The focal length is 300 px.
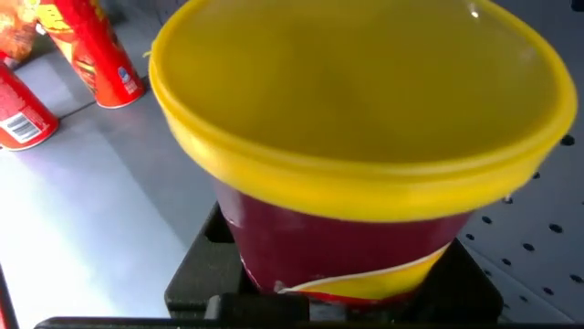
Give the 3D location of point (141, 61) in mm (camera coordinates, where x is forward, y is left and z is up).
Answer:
(489, 246, 168)

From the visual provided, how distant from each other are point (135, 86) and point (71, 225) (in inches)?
7.96

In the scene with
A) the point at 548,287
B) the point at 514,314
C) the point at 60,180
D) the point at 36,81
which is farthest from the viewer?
the point at 36,81

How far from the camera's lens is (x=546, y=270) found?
188mm

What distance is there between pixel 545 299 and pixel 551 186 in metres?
0.094

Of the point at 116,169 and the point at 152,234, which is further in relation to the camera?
the point at 116,169

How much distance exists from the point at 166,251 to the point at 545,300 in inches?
11.88

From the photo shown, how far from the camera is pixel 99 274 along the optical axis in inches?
10.93

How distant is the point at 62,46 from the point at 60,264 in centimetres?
24.4

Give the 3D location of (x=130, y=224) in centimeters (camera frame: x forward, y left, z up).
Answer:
(30.9, 16.8, -6.2)

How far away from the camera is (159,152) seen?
1.210ft

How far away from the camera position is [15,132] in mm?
361

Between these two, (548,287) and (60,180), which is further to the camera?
(60,180)

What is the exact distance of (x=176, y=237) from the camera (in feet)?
0.977

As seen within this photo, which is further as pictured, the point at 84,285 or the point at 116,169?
the point at 116,169

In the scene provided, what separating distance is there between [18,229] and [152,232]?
0.469 ft

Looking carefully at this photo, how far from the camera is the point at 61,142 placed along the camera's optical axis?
1.267 ft

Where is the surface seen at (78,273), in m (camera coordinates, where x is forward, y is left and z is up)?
(0.279, 0.201, -0.102)

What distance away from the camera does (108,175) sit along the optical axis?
35.0cm

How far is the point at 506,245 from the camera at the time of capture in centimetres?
20.1

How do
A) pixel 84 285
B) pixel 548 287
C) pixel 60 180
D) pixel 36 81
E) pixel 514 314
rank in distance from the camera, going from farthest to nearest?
1. pixel 36 81
2. pixel 60 180
3. pixel 84 285
4. pixel 514 314
5. pixel 548 287

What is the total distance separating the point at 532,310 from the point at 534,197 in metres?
0.098

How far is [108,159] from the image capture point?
0.365 metres
